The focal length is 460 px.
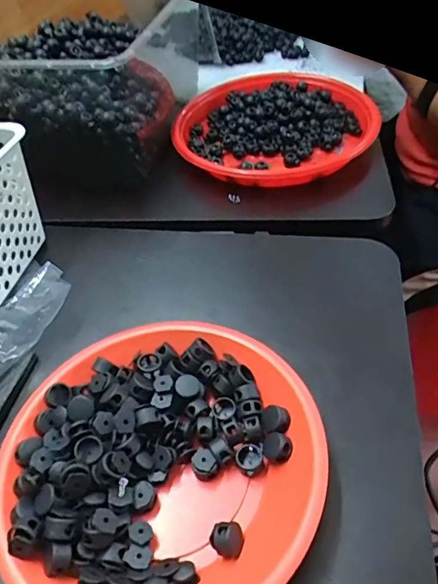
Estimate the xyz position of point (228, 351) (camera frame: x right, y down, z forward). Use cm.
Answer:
(0.7, 4.3, 33.3)

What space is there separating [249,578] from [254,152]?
0.422 metres

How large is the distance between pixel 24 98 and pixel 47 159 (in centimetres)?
6.8

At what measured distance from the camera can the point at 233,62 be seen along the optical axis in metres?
0.695

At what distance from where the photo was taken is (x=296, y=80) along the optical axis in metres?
0.552

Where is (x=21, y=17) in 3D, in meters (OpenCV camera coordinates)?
(-0.300, -0.417, 0.702)

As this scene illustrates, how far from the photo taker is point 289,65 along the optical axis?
0.665 m

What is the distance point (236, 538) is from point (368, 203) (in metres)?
0.329

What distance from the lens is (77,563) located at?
0.810 ft

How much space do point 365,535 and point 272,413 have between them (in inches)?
3.33

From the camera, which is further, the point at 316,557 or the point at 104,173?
the point at 104,173

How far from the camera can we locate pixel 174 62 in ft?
2.150

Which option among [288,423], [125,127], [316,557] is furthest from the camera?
[125,127]

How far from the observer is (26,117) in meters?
0.483

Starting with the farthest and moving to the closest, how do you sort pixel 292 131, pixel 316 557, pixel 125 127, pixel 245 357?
pixel 292 131 > pixel 125 127 > pixel 245 357 > pixel 316 557

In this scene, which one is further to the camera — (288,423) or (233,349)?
(233,349)

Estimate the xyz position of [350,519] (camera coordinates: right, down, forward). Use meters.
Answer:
(0.077, 0.132, 0.269)

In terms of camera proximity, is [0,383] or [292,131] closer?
[0,383]

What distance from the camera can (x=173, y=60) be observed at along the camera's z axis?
657 mm

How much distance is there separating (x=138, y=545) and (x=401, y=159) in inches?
24.57

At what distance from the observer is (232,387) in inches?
12.29

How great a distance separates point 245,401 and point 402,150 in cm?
50.1

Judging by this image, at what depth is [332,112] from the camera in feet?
1.786
